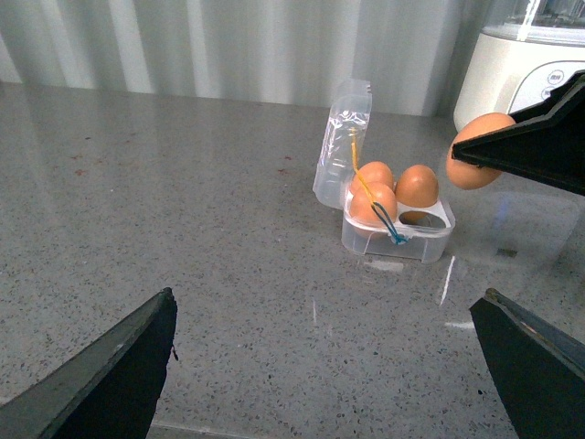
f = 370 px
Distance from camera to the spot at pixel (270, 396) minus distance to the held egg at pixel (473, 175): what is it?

approx. -36 mm

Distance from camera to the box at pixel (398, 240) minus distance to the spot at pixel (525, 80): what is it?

approx. -150 mm

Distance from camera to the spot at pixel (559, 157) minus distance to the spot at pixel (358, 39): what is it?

approx. -488 mm

